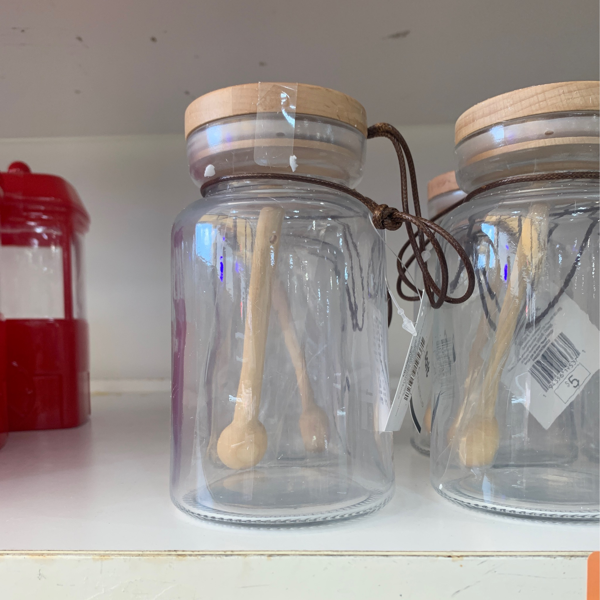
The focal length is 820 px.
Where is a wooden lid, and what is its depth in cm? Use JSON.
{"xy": [272, 102], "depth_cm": 32.1}
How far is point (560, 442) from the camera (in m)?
0.343
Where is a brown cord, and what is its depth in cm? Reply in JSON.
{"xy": [392, 216], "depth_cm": 33.8}
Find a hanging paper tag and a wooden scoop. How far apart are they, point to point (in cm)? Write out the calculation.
Hanging paper tag: at (411, 369), depth ≈ 35.0 cm
Wooden scoop: at (247, 404), depth ≈ 33.6 cm
Gap in the image plane ≈ 7.1 cm
Depth gap = 35.0 - 33.6 = 1.4 cm
Straight-line distance = sqrt(gap in the image plane^2 + depth gap^2) = sqrt(7.1^2 + 1.4^2) = 7.2 cm
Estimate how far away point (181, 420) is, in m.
0.356
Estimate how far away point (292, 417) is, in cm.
35.6
